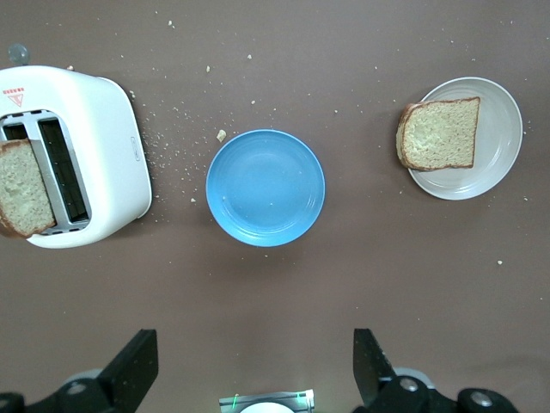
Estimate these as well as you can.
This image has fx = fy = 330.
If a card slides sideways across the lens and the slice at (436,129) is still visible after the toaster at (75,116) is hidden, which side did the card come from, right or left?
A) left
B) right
A
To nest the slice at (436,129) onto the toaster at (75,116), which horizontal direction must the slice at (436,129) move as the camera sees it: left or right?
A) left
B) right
A
